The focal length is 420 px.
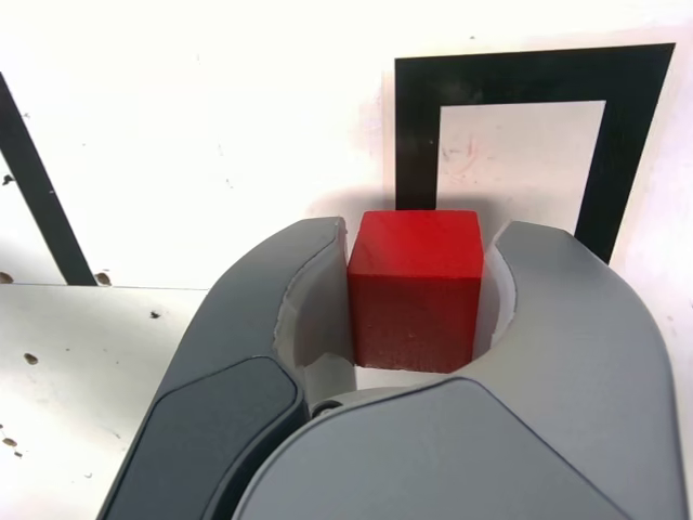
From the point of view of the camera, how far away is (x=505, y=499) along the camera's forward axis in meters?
0.049

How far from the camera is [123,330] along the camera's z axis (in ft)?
0.846

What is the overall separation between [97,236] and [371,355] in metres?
0.171

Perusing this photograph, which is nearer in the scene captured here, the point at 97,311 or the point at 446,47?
the point at 446,47

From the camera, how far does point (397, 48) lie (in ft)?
0.521

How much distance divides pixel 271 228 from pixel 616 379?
0.167 metres

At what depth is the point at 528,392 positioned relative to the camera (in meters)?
0.060

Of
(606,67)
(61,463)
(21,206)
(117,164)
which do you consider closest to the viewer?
(606,67)

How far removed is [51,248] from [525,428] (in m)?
0.257

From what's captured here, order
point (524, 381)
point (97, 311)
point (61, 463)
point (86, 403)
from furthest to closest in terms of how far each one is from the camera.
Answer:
point (61, 463) → point (86, 403) → point (97, 311) → point (524, 381)

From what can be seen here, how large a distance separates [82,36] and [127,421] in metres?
0.255

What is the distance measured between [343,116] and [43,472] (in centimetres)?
40.0

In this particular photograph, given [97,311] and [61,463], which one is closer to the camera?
[97,311]

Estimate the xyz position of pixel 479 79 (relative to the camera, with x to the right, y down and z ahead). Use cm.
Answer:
(5.2, -6.9, 16.1)

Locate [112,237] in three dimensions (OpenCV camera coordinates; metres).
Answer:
(-0.122, -0.012, 0.222)

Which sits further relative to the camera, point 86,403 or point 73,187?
point 86,403

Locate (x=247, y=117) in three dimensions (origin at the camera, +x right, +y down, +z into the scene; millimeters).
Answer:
(-41, -61, 180)

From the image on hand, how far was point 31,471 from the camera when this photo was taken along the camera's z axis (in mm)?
362

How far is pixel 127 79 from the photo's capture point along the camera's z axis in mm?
178

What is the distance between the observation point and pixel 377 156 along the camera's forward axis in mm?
181

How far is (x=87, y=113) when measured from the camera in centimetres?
18.8

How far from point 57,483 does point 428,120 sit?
429 mm

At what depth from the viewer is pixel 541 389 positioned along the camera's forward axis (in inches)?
2.39
